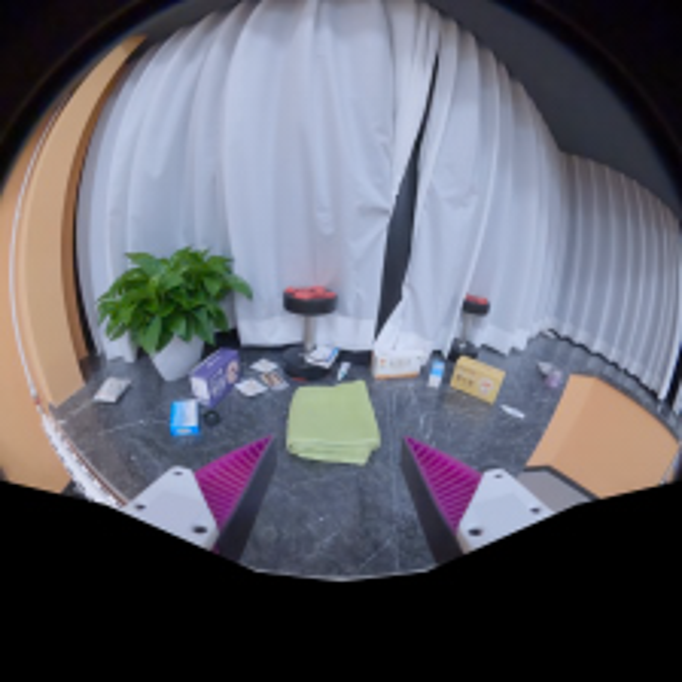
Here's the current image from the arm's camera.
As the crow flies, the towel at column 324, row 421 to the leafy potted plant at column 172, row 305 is 46.4 centimetres.
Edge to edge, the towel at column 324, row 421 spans 19.4 centimetres.
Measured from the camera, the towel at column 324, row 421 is 58.1 centimetres away.
